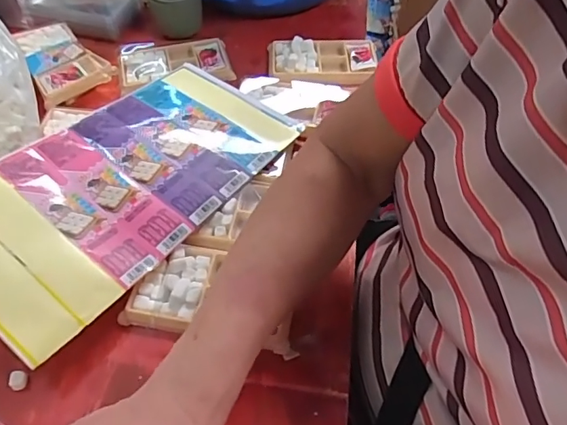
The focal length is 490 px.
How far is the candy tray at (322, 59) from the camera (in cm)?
60.9
